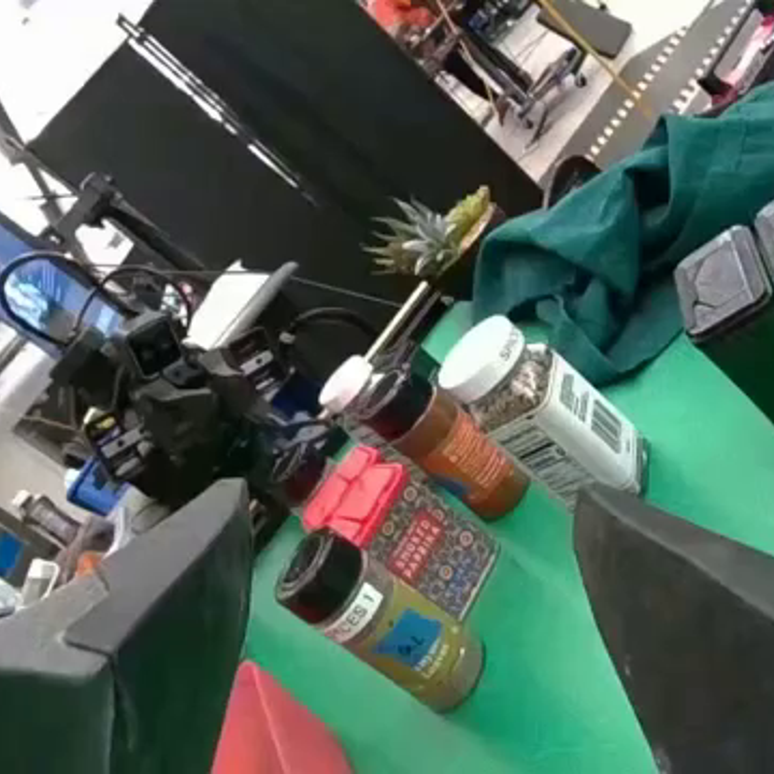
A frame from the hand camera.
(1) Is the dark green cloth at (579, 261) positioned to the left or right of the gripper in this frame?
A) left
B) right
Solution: B
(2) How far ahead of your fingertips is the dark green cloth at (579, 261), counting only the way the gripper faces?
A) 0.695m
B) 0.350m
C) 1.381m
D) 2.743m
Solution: B
